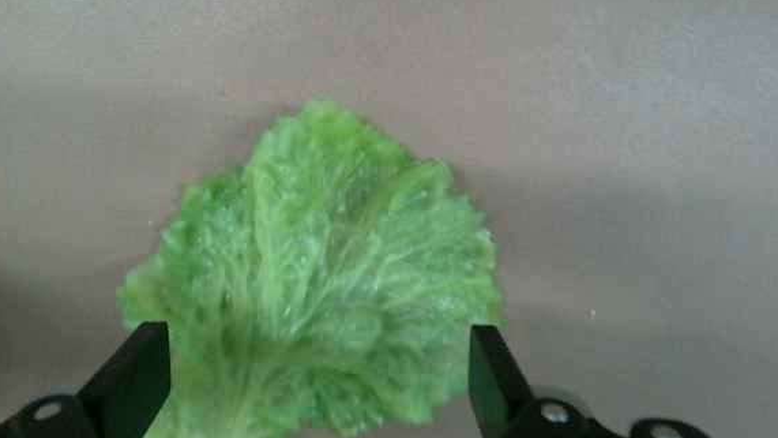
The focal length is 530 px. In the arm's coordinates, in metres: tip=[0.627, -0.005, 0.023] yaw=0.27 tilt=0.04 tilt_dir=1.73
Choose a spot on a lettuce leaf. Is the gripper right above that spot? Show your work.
Lettuce leaf: at (322, 283)
Going straight down, the gripper lands at: (324, 334)
Offset right in the image ≈ -0.001 m
Offset up in the image ≈ 0.016 m
Image right, in the arm's axes = (cos(yaw), sin(yaw)) = (cos(0.27), sin(0.27)) = (0.964, 0.267)
Image up, in the arm's axes = (-sin(yaw), cos(yaw)) = (-0.267, 0.964)
Move = offset right × image right + offset up × image up = -0.001 × (0.964, 0.267) + 0.016 × (-0.267, 0.964) = (-0.005, 0.015) m
Target = tip + move = (0.627, -0.005) + (-0.005, 0.015) = (0.622, 0.010) m
Distance to move = √((-0.005)² + 0.015²) = 0.016 m
Lined up (within 0.02 m)? 0.016 < 0.02, so yes
